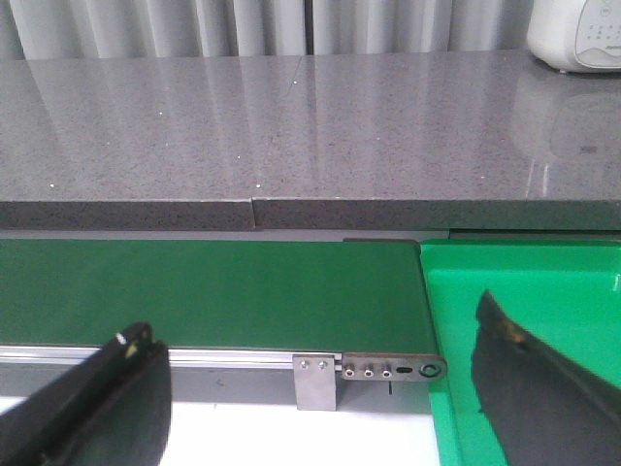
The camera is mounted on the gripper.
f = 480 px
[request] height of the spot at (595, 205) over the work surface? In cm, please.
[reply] 0.0 centimetres
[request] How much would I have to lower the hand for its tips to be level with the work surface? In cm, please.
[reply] 17.8 centimetres
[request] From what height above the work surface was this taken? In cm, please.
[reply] 26.8 centimetres
